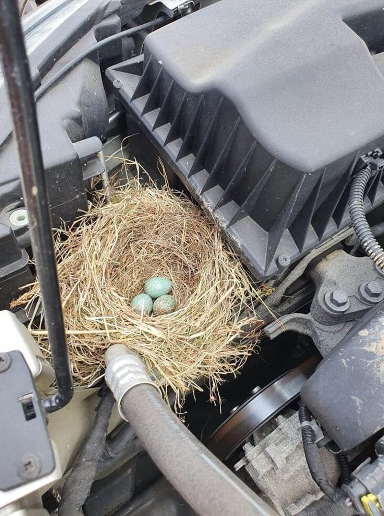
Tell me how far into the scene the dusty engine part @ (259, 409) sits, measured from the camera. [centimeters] 65.3cm
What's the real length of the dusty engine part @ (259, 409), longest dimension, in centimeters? 13.7cm
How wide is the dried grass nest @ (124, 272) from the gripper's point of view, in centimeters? 21.0cm
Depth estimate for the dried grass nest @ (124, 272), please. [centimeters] 72.7cm
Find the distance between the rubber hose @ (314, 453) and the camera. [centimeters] 59.0cm
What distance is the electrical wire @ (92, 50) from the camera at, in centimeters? 68.4cm
